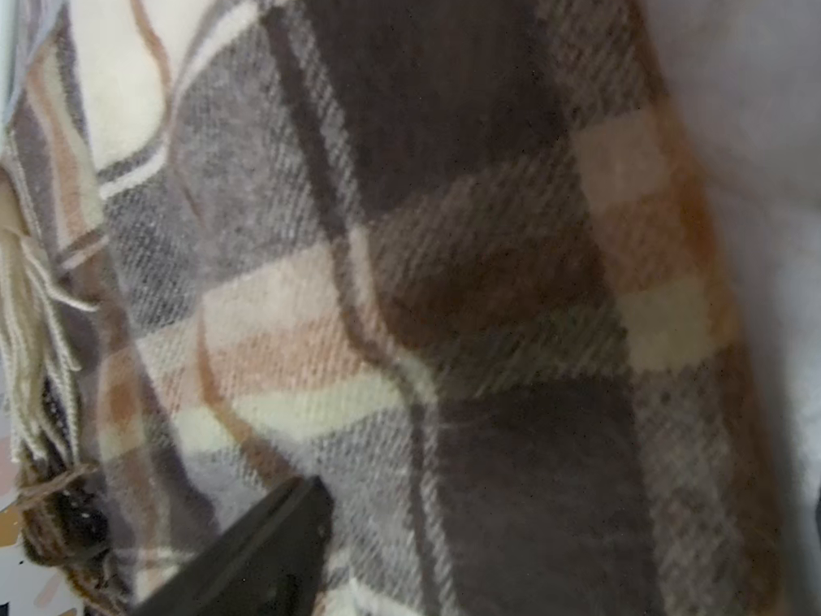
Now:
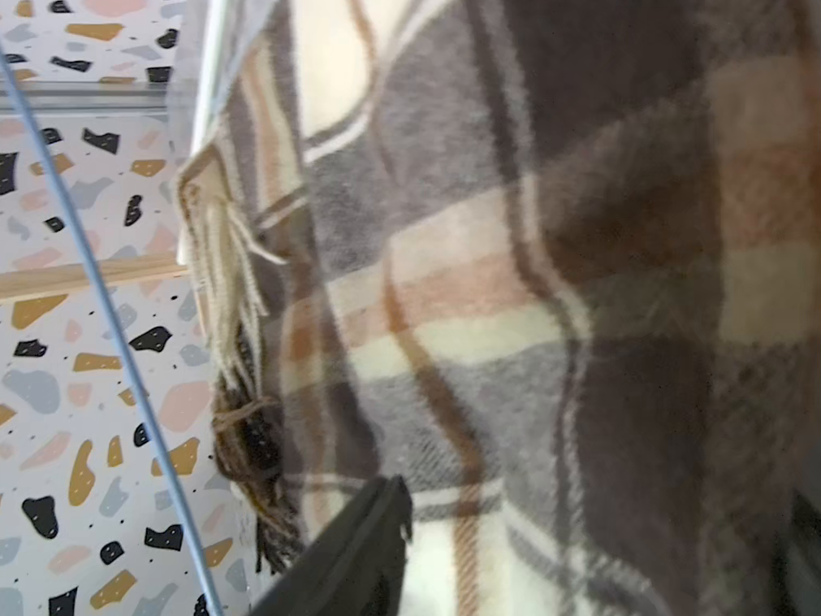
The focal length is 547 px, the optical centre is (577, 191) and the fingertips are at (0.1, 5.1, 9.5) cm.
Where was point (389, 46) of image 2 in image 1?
[181, 72]
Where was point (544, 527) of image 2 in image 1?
[410, 604]
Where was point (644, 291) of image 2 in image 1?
[499, 348]
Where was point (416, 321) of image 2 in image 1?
[233, 393]
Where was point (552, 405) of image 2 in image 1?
[400, 478]
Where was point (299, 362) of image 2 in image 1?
[119, 424]
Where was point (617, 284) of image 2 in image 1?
[465, 344]
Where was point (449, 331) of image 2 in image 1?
[271, 405]
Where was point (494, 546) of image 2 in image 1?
out of view
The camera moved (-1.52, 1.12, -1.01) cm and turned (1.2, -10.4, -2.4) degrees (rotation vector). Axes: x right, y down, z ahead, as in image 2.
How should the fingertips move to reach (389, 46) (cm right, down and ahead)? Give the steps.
Match in image 1: (181, 72)
Lens distortion: small
With the camera's turn undone = (181, 72) rotated by (-1.2, 10.4, 2.4) degrees = (322, 83)
Shift in x = 322 - 389 = -67 px
Pixels from centre = 322 - 577 = -255 px
Depth = (focal length × move right - pixels from centre × move ahead) / shift = (547 × (-1.52) - (-255) × (-1.01)) / (-67) = (-831.44 - 257.55) / (-67) = -1088.99 / (-67) = 16.3 cm
Right of the camera ≈ -5.6 cm
Down from the camera ≈ -4.0 cm
Offset = (right, down, depth) - fingertips = (-5.6, -4.0, 16.3) - (0.1, 5.1, 9.5) = (-5.7, -9.1, 6.8) cm
Would closing now pinch that exact spot? no
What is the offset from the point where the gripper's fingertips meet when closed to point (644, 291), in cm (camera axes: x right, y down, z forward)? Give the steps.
Match in image 1: (499, 348)
Lens distortion: small
With the camera's turn undone = (499, 348) rotated by (-1.2, 10.4, 2.4) degrees = (592, 357)
Shift in y = 357 - 291 = 66 px
Pixels from centre = 357 - 191 = 166 px
Depth = (focal length × move down - pixels from centre × move ahead) / shift = (547 × 1.12 - 166 × (-1.01)) / 66 = (612.64 - (-167.66)) / 66 = 780.3 / 66 = 11.8 cm
Right of the camera ≈ 1.4 cm
Down from the camera ≈ 2.0 cm
Offset = (right, down, depth) - fingertips = (1.4, 2.0, 11.8) - (0.1, 5.1, 9.5) = (1.3, -3.1, 2.3) cm
Would closing now pinch that exact spot? no
